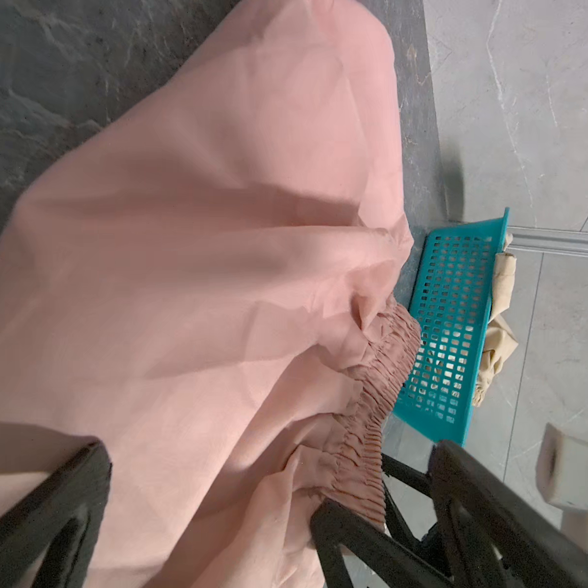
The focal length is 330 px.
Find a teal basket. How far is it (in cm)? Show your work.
Location: (449, 307)
Opposite edges: (426, 436), (466, 224)
Size in pixels = √((466 − 426)² + (436 − 224)²) = 216 px
True size ≈ 29.4 cm
Distance from the camera = focal length × true size ÷ size in pixels = 330 × 29.4 ÷ 216 = 44.9 cm
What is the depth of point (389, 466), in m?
0.234
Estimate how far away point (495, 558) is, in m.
0.073
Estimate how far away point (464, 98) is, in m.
0.454
